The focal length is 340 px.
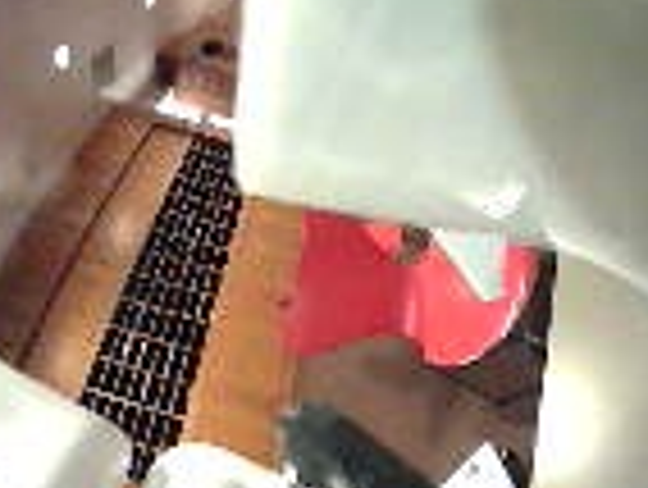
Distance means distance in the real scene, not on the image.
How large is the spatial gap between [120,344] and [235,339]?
104.6 cm

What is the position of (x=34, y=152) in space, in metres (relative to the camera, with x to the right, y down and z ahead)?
(-2.671, -0.995, 2.544)

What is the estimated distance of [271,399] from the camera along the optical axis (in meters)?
2.806

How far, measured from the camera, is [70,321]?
7.859 ft

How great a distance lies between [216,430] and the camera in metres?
2.467

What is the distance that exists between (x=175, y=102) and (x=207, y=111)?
21.18 inches

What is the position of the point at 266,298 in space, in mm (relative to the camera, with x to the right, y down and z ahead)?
(-545, 535, 3367)

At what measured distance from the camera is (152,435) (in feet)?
7.630

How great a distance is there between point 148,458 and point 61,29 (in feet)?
13.062

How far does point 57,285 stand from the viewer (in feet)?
8.212

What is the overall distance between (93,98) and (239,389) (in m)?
3.647

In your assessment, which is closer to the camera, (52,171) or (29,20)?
(29,20)

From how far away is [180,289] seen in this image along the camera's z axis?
311.6 cm

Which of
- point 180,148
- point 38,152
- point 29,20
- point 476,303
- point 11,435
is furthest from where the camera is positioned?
point 180,148

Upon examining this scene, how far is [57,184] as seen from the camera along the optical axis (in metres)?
3.053

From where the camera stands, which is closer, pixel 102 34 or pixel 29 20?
pixel 29 20

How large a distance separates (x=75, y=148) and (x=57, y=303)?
1.933 metres

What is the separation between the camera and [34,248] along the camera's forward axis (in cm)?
257.5

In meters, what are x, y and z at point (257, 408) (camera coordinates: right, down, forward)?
(-0.511, 1.391, 2.708)

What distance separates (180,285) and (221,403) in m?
1.225

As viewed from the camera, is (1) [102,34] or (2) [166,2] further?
(2) [166,2]

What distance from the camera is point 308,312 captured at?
0.913 m

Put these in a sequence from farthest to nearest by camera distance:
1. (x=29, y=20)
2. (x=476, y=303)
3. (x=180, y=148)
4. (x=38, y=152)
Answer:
(x=180, y=148) > (x=38, y=152) > (x=29, y=20) > (x=476, y=303)
